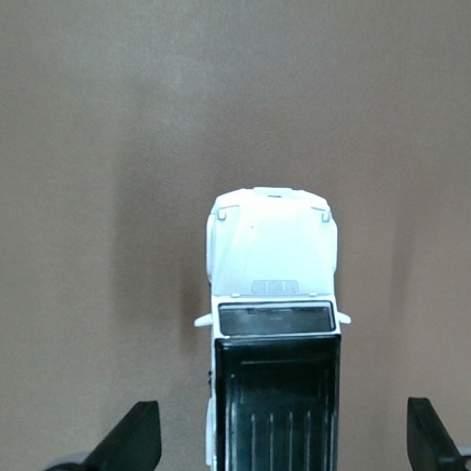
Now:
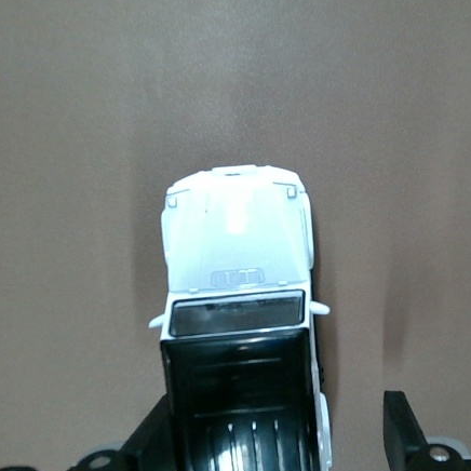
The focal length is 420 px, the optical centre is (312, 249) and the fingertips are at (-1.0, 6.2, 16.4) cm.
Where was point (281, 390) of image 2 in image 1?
[315, 386]
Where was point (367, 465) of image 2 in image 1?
[351, 454]
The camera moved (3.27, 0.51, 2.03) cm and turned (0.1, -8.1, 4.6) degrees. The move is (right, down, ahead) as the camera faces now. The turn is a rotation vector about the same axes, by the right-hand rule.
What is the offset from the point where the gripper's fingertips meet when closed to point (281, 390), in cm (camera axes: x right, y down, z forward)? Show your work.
In image 1: (315, 386)
Lens distortion: small
Corrected for the turn = (315, 386) rotated by (-0.1, 8.1, -4.6) degrees = (386, 385)
Disparity in x = 386 − 281 = 105 px
Pixels from centre = 386 − 312 = 74 px
Depth = (focal length × move right − pixels from centre × move ahead) ÷ disparity = (420 × 3.27 − 74 × 2.03) ÷ 105 = (1373.4 − 150.22) ÷ 105 = 1223.18 ÷ 105 = 11.6 cm
Right of the camera = (x − centre x) × depth ÷ focal length = (281 − 312) × 11.6 ÷ 420 = -0.9 cm
Down from the camera = (y − centre y) × depth ÷ focal length = (390 − 249) × 11.6 ÷ 420 = 3.9 cm
Offset = (right, down, depth) − fingertips = (-0.9, 3.9, 11.6) − (-1.0, 6.2, 16.4) = (0.1, -2.3, -4.8) cm
Would the fingertips close on that exact spot? no
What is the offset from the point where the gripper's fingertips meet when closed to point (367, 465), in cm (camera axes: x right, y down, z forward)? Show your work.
In image 1: (351, 454)
Lens distortion: small
Corrected for the turn = (351, 454) rotated by (-0.1, 8.1, -4.6) degrees = (429, 454)
Disparity in x = 429 − 367 = 62 px
Pixels from centre = 429 − 312 = 117 px
Depth = (focal length × move right − pixels from centre × move ahead) ÷ disparity = (420 × 3.27 − 117 × 2.03) ÷ 62 = (1373.4 − 237.51) ÷ 62 = 1135.89 ÷ 62 = 18.3 cm
Right of the camera = (x − centre x) × depth ÷ focal length = (367 − 312) × 18.3 ÷ 420 = 2.4 cm
Down from the camera = (y − centre y) × depth ÷ focal length = (465 − 249) × 18.3 ÷ 420 = 9.4 cm
Offset = (right, down, depth) − fingertips = (2.4, 9.4, 18.3) − (-1.0, 6.2, 16.4) = (3.4, 3.2, 1.9) cm
Would the fingertips close on that exact spot? no
